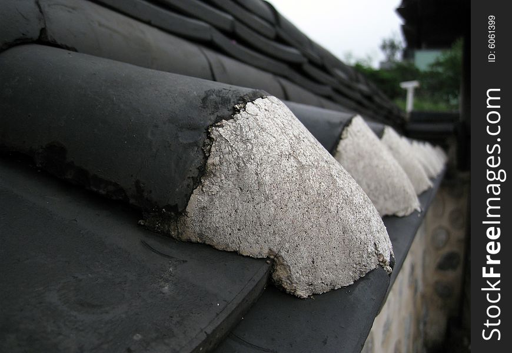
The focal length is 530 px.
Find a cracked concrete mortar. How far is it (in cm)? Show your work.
Position in the image: (283, 203)
Edges: (209, 134), (389, 272)
Size in the image = √((389 - 209)² + (272 - 134)²) = 227 px
Physical size ≈ 17.0 cm
Depth = focal length × physical size / size in the image = 530 × 17.0 / 227 = 39.7 cm
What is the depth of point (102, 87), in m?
0.407
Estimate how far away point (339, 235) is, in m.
0.402
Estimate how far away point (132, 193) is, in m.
0.401
